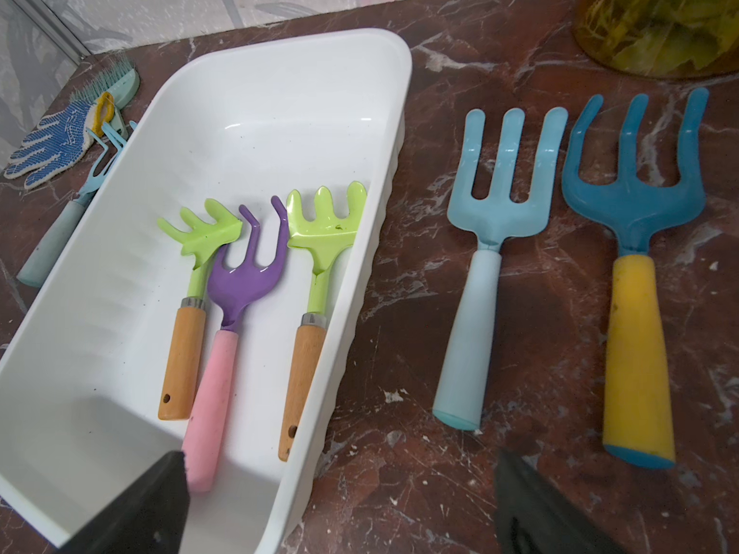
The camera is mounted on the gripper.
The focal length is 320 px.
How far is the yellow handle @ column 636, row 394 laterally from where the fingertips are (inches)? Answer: 5.7 in right
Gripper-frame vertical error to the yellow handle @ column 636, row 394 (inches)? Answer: 1.2 in down
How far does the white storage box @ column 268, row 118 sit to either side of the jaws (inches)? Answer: 3.0 in left
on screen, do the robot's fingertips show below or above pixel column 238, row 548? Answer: above
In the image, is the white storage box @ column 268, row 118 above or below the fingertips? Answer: above
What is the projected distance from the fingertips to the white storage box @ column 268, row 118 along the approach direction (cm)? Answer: ~31.4 cm
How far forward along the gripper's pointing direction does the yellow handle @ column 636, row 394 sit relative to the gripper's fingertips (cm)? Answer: ~5.7 cm
